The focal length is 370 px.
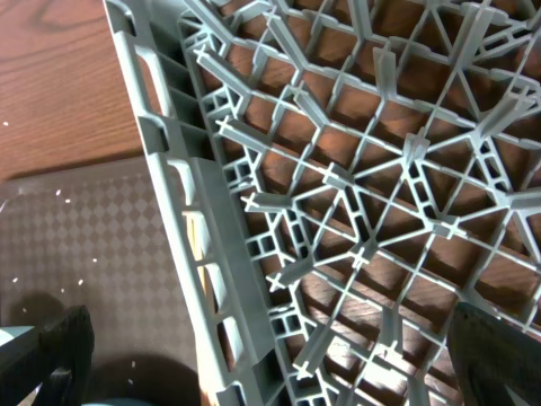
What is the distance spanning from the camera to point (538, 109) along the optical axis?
24.2cm

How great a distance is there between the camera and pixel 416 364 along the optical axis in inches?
10.77

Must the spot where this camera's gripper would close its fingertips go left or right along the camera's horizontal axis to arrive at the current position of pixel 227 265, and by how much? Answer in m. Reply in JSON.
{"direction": "left", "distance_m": 0.033}

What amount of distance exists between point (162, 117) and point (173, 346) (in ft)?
0.703

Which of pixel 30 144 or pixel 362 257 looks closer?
pixel 362 257

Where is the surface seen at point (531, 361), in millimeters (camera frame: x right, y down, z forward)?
(47, 29, 65)

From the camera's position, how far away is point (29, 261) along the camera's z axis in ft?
1.348

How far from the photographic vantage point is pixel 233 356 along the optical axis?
256 millimetres

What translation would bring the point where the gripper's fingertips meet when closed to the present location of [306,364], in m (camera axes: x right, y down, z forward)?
(0.021, 0.061, 0.121)

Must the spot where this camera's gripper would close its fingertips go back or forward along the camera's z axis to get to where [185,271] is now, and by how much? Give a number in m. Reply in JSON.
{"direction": "forward", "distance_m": 0.140}

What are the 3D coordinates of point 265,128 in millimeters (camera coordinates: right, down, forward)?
(-4, -65, 319)

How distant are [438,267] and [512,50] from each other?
6.39 inches

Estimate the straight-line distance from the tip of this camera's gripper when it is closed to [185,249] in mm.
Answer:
154

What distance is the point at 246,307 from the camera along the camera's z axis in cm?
27.8

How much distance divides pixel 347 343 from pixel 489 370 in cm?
22.5

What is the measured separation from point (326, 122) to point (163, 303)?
22.6 centimetres

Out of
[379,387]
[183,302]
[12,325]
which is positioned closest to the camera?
[379,387]

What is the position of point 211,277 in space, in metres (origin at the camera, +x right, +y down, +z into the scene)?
(-0.042, 0.053, 0.262)

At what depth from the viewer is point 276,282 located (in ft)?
0.734

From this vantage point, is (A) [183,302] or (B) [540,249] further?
(A) [183,302]

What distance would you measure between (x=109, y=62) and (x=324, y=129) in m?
0.248

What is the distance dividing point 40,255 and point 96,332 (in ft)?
0.365

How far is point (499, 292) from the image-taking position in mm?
254

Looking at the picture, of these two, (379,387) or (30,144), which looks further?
(30,144)

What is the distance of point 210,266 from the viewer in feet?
0.857

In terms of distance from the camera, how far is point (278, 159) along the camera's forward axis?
12.30 inches

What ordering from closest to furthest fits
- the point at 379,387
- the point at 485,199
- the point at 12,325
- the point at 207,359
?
the point at 207,359, the point at 485,199, the point at 379,387, the point at 12,325
